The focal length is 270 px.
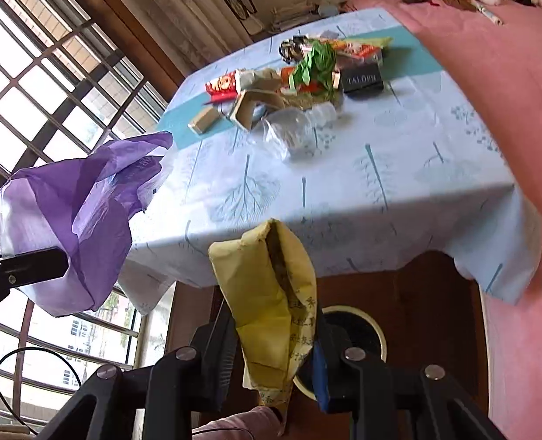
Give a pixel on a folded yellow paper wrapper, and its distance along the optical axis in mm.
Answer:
[274, 287], 100 mm

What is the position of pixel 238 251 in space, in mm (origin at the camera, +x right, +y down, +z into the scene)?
(-12, 11, 97)

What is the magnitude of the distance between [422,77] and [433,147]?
16.6cm

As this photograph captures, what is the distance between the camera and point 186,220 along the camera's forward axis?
409mm

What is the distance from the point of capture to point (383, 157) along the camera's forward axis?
30.2 centimetres

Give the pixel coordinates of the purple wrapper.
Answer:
(74, 218)

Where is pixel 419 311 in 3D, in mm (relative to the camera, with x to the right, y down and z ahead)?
(505, 304, 777)

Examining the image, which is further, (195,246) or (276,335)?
(195,246)

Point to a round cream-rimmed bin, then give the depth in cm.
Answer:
(365, 324), 64.0 cm

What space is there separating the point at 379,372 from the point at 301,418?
37.05 inches

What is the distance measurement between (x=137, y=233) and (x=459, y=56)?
3.070 ft

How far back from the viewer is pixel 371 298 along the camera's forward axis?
0.88 m

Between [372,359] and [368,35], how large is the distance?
653 millimetres

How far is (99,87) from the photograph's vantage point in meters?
0.86

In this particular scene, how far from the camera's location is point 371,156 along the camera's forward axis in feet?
1.02

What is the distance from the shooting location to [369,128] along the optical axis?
33.5 centimetres

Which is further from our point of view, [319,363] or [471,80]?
[471,80]

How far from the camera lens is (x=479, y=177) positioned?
230mm

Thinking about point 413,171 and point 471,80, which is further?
point 471,80

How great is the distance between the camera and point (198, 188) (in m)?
0.44
